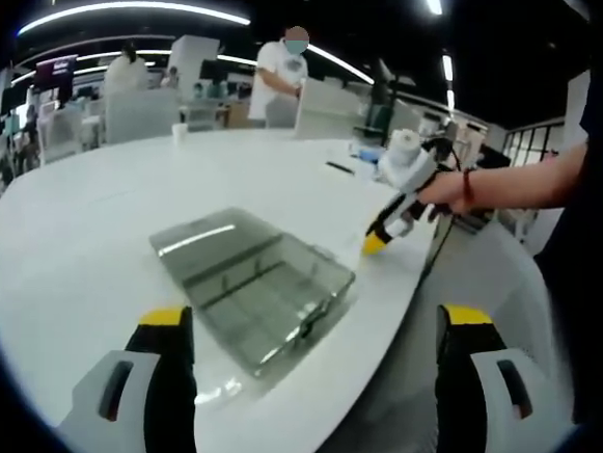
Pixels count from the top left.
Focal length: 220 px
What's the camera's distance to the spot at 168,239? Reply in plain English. It's about 274 millimetres away.
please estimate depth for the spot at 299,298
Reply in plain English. Approximately 270 millimetres.
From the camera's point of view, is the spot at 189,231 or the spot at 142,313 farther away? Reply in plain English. The spot at 189,231 is further away.
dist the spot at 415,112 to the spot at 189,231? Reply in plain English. My estimate is 5680 millimetres.
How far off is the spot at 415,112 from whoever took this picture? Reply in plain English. The depth is 4319 millimetres.
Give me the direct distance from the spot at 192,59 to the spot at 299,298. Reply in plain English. 5604 millimetres
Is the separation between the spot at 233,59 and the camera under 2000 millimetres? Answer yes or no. no
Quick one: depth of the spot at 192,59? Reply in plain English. 3486 millimetres, roughly.
